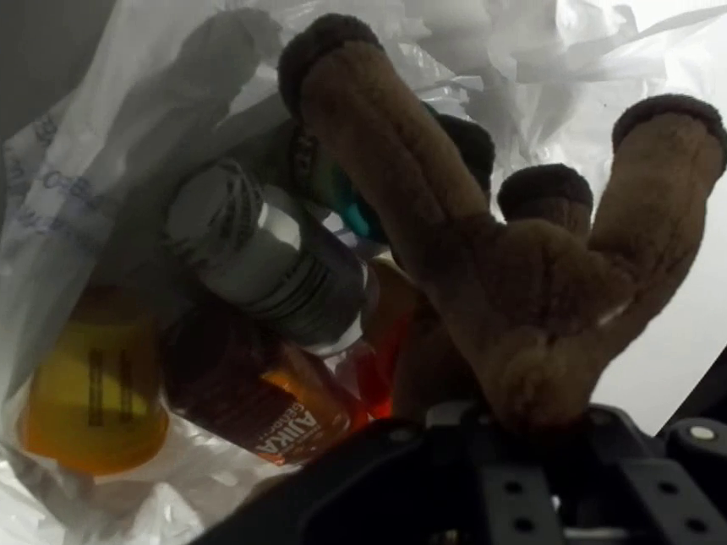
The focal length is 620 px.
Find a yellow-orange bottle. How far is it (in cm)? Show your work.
Location: (94, 416)
Opposite edges: (78, 470), (134, 301)
Apparent size = √((134 − 78)² + (470 − 301)²) = 178 px
Real size ≈ 6.2 cm
Depth = focal length × real size / apparent size = 620 × 6.2 / 178 = 21.6 cm
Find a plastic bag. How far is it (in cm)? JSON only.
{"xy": [173, 100], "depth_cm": 18.0}
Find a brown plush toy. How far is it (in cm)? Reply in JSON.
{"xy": [545, 286], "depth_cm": 12.4}
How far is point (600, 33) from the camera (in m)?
0.267
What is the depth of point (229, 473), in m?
0.299
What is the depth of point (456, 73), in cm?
24.5
